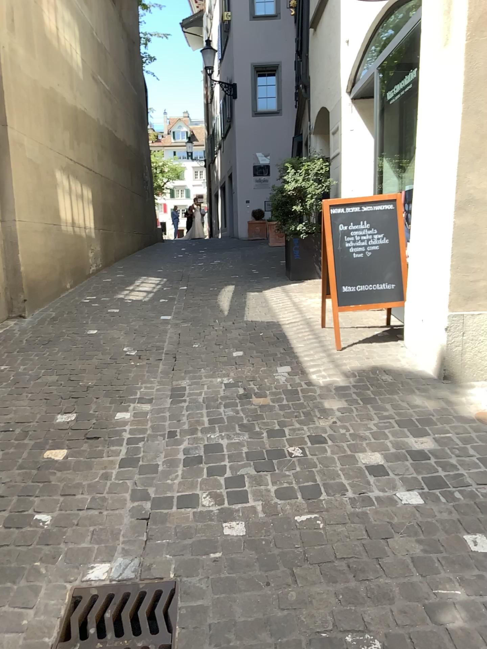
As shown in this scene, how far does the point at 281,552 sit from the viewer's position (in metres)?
2.07

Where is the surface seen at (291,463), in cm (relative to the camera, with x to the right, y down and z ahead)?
(23, 70, 267)

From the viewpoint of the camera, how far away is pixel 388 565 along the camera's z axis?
1976 millimetres

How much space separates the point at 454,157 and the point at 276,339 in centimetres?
202

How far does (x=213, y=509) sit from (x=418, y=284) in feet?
7.06

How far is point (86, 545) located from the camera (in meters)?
2.14

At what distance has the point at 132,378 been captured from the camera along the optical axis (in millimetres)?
3861

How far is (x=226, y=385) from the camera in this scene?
3688mm

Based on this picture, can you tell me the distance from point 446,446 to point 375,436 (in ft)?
1.17

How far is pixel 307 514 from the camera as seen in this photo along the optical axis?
7.49 feet

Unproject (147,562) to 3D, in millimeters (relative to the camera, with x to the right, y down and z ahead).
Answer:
(-368, 909, 2053)

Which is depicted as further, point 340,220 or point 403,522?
point 340,220

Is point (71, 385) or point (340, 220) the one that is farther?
point (340, 220)

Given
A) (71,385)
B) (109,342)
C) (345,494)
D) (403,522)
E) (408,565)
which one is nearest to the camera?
(408,565)

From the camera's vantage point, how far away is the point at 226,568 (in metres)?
2.01

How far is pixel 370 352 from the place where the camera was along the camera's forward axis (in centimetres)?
418

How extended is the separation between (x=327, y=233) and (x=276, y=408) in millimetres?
1751

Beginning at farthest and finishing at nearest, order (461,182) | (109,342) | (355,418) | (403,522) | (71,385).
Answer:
1. (109,342)
2. (71,385)
3. (461,182)
4. (355,418)
5. (403,522)

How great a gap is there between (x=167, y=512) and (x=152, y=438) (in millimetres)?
683

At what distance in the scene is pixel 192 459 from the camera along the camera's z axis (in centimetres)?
275

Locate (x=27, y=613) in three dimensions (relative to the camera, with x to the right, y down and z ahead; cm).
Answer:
(-72, 97, 181)

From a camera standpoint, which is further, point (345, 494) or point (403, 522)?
point (345, 494)

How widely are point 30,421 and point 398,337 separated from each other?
2.90 meters
